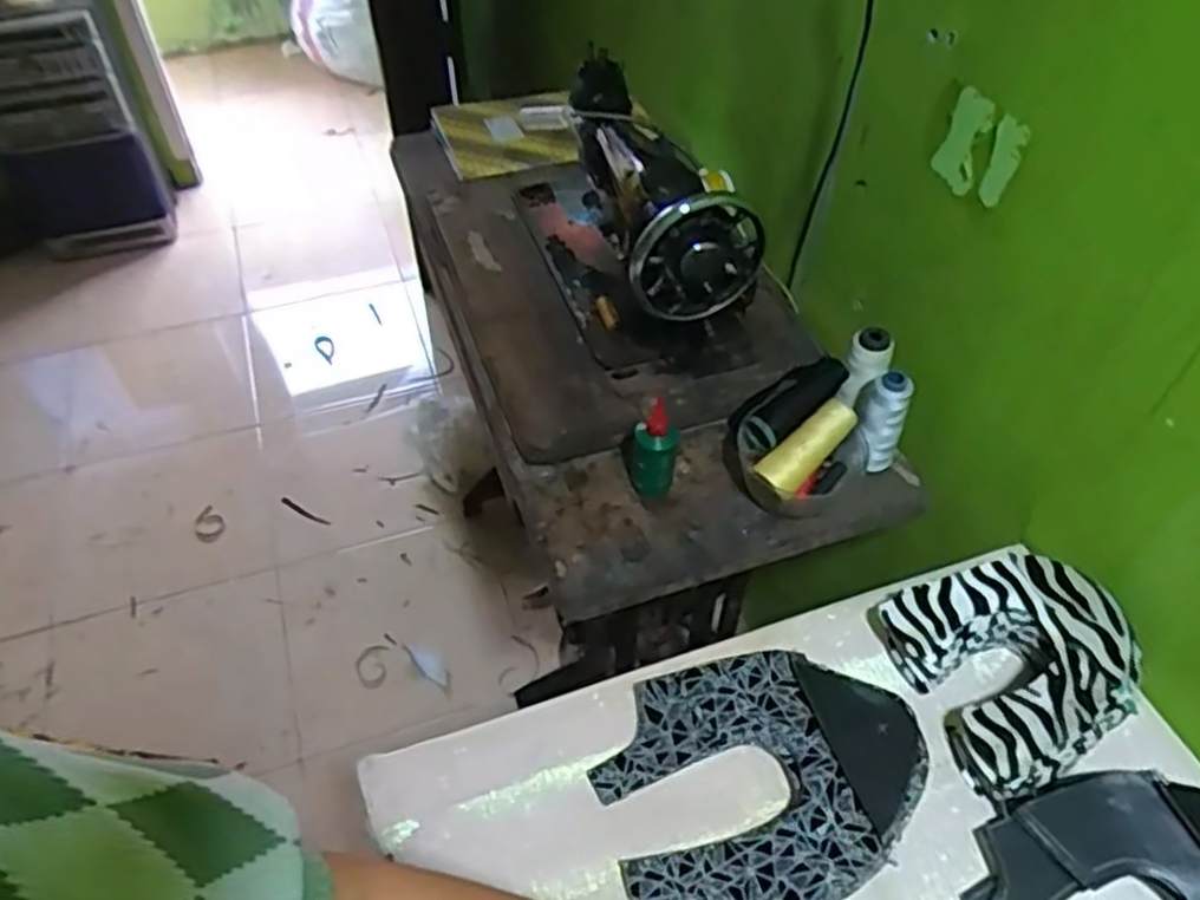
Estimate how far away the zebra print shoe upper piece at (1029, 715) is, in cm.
69.9
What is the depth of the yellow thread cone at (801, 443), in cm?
83.1
